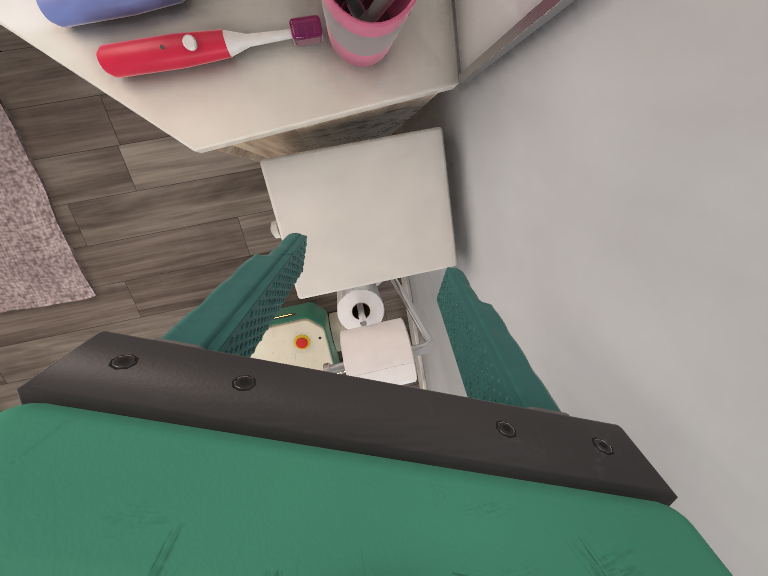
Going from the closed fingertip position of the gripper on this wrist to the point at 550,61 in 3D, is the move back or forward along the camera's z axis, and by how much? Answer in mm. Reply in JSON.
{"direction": "forward", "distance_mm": 31}

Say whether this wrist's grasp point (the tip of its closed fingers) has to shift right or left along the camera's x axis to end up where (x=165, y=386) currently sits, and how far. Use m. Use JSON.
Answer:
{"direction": "left", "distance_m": 0.036}

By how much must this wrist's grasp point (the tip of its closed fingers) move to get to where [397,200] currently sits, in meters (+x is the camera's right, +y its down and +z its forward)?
(0.024, -0.107, 0.241)

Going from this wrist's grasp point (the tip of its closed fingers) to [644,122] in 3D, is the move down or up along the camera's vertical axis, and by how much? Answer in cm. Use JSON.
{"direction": "up", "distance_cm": 7.8}

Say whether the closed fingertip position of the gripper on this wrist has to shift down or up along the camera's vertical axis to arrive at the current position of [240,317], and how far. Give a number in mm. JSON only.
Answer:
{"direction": "down", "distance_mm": 22}

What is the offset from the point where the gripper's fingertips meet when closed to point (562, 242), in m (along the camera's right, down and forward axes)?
(0.152, -0.025, 0.061)

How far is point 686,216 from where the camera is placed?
16.7 cm

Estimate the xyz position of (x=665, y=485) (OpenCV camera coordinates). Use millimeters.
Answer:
(60, 42, 70)

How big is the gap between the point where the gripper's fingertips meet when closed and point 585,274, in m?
0.165

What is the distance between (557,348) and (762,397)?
6.27 inches

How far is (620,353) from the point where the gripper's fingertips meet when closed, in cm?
18.4

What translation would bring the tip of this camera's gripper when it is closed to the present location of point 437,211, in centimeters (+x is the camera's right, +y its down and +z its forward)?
(8.1, -9.5, 25.3)

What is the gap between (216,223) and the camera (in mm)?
1041

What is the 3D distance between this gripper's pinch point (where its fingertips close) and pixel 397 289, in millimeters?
604

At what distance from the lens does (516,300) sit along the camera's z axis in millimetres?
371

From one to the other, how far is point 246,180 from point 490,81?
879 millimetres

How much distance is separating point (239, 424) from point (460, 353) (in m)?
0.112

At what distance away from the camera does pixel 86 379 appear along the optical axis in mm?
61

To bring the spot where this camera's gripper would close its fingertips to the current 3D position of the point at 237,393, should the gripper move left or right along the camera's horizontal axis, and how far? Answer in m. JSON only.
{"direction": "left", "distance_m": 0.024}

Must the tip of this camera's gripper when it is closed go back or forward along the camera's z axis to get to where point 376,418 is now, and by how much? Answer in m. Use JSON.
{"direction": "back", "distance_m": 0.139}
